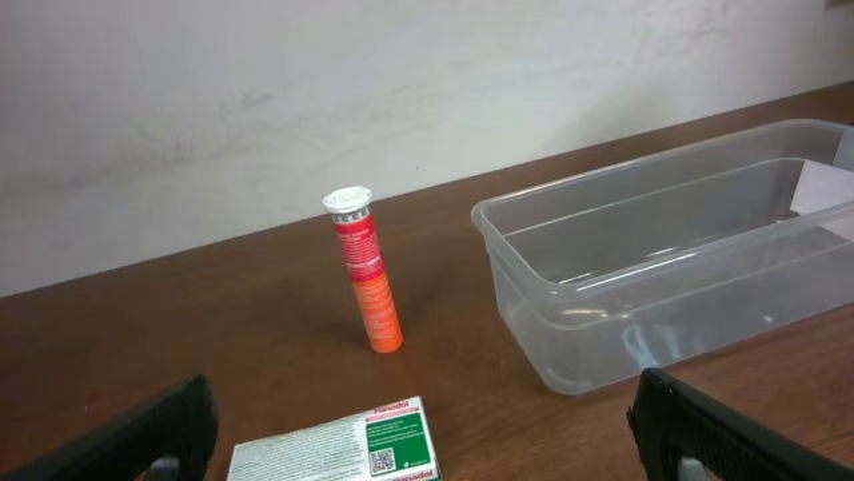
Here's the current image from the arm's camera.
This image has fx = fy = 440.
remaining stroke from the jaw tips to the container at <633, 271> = 13.4cm.
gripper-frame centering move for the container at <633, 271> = 11.2cm to the right, then 4.6cm down.
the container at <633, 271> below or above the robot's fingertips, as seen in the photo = Above.
